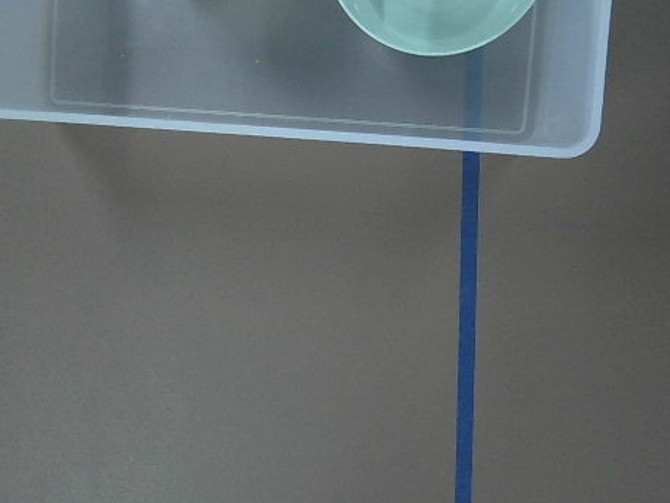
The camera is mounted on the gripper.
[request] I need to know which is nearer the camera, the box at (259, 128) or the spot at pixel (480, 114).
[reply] box at (259, 128)
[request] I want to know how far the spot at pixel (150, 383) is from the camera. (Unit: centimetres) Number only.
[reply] 43.3
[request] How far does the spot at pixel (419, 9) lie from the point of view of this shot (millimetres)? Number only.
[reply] 388
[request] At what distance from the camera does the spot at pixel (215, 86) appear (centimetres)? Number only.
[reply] 40.8
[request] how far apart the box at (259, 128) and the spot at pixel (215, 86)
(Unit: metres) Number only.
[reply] 0.114
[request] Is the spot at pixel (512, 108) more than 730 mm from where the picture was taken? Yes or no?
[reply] no
